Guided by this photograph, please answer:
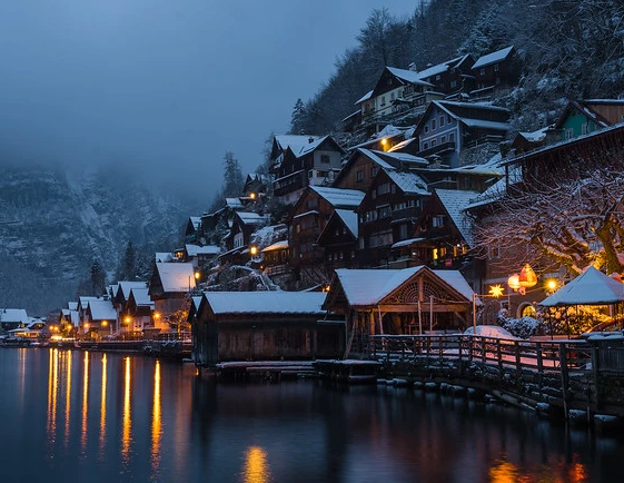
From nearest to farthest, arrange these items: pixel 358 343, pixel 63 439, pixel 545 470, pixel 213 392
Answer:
pixel 545 470, pixel 63 439, pixel 213 392, pixel 358 343

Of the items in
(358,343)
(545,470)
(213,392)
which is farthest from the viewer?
(358,343)

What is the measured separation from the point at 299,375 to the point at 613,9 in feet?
158

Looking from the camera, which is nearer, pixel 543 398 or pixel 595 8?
pixel 543 398

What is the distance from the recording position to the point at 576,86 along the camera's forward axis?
76.8m

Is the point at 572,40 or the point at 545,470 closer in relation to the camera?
the point at 545,470

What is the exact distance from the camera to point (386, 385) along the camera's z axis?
1645 inches

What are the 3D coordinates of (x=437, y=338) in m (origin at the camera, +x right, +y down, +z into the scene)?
(6.69, 5.18, 40.59)

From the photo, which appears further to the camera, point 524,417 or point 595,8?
point 595,8

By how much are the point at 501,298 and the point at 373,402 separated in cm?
2402

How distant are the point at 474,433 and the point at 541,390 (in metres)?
3.87

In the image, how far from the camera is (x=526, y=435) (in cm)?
2348

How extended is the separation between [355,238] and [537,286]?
93.6 ft

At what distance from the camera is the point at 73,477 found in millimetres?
18368

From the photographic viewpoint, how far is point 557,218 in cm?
3691

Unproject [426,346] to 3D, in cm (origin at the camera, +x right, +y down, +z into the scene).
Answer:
(611, 560, 4064)

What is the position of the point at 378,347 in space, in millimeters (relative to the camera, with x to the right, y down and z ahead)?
(3978, 6333, 45425)

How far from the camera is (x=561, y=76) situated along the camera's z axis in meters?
80.1

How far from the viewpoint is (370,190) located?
74884 millimetres

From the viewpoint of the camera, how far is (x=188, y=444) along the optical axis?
76.5 ft

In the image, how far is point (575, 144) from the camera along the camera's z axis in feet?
159

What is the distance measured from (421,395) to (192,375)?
75.4 feet

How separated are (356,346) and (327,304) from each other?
3.31 meters
